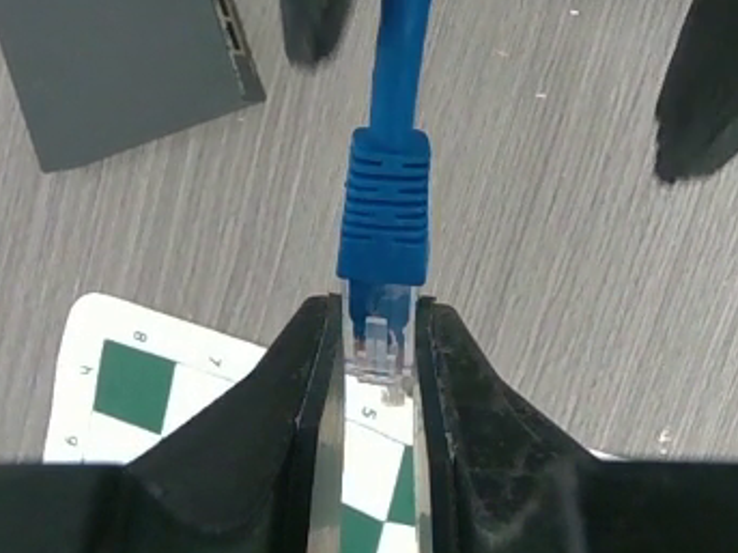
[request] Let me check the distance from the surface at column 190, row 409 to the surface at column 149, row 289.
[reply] 0.058 meters
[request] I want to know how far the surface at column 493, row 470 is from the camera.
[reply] 0.079 meters
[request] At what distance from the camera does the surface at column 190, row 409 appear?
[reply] 0.431 meters
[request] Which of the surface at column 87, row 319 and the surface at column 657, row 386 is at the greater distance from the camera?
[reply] The surface at column 87, row 319
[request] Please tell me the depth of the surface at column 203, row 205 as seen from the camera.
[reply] 0.412 meters
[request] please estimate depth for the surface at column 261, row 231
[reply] 0.407 meters
